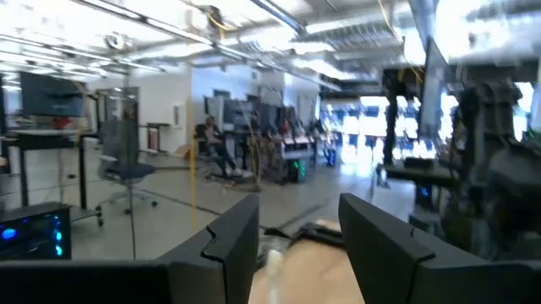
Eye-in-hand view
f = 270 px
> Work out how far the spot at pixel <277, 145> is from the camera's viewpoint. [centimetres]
496.3 centimetres
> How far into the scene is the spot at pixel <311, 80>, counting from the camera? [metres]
5.400 metres
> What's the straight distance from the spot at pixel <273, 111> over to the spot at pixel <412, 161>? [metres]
4.121 metres
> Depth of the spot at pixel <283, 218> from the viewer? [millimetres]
3245 millimetres
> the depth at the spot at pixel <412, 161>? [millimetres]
1200 millimetres
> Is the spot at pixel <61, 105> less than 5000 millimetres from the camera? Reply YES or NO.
YES
